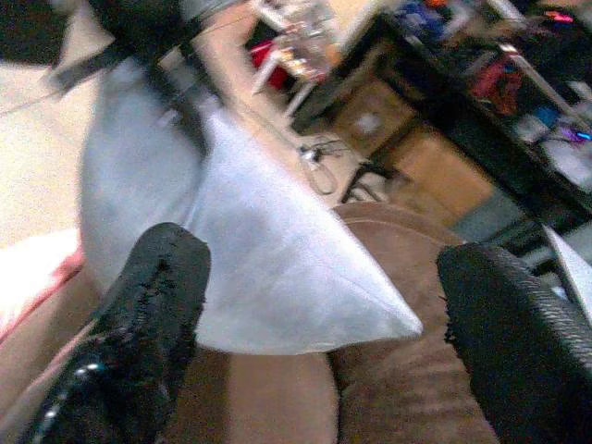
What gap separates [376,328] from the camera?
288mm

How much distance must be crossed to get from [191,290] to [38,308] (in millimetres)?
519

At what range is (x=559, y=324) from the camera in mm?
64

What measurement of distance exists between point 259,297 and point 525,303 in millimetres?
213

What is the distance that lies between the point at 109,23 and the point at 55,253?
48.6 cm

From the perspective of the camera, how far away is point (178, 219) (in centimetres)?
25.9

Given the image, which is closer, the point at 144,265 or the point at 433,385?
the point at 144,265

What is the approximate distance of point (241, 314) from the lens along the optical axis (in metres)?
0.273

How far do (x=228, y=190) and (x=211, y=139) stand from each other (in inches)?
1.34

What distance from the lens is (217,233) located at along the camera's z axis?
0.256m

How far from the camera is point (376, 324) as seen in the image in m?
0.286

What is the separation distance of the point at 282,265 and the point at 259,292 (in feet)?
0.087

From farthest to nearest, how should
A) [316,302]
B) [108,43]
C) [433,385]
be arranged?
[433,385] > [316,302] > [108,43]

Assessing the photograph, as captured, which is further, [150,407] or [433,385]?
[433,385]

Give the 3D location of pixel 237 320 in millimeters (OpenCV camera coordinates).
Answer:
(-43, 75, 276)

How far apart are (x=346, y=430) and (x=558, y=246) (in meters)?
0.634

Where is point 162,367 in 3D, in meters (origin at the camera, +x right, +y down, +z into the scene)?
(-0.023, 0.026, 0.066)

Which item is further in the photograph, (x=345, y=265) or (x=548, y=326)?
(x=345, y=265)

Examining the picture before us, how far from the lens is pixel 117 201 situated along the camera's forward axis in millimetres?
264

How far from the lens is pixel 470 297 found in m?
0.089

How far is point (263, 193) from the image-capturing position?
254 millimetres

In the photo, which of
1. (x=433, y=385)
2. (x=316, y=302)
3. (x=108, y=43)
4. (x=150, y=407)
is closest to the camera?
(x=150, y=407)

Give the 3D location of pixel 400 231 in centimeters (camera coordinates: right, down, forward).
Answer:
(18.3, 2.3, 65.8)
